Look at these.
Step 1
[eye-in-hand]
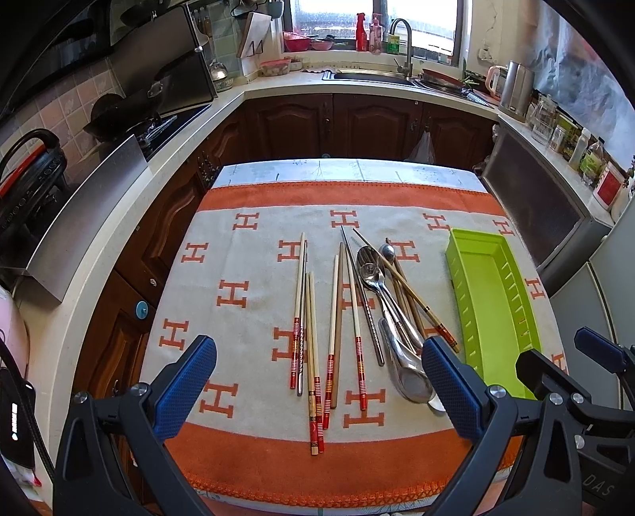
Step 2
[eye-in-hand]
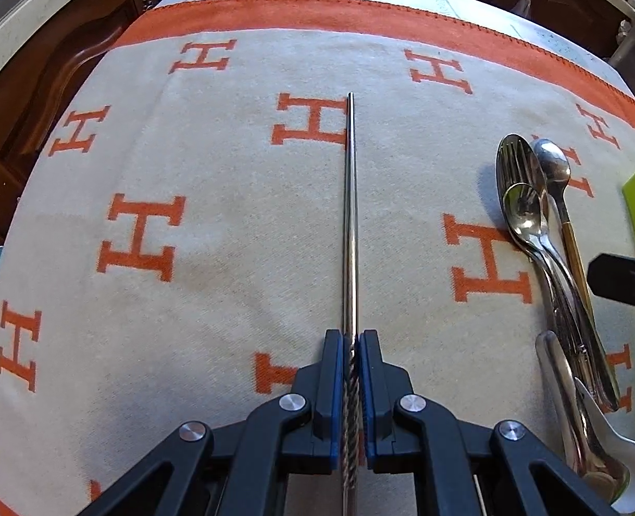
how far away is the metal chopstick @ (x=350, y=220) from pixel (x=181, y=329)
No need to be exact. ~9 cm.
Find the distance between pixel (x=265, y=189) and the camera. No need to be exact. ~15 cm.
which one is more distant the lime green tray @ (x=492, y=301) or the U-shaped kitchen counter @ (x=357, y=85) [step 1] The U-shaped kitchen counter.
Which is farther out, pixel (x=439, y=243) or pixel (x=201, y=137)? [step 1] Pixel (x=201, y=137).
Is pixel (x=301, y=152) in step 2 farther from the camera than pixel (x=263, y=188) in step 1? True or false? False.
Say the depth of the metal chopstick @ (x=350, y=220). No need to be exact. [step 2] ~15 cm.
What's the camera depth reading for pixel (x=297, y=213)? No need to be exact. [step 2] ~15 cm.
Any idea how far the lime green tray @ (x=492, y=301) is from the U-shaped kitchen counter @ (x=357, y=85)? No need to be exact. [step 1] ~85 cm.
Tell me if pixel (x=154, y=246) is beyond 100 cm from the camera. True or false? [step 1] False.
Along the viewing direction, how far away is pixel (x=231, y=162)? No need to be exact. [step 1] ~78 cm.
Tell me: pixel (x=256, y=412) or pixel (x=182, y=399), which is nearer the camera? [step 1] Pixel (x=182, y=399).
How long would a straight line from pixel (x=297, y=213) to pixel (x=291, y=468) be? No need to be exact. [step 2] ~11 cm.
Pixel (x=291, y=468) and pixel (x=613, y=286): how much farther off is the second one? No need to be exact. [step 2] ~2 cm.
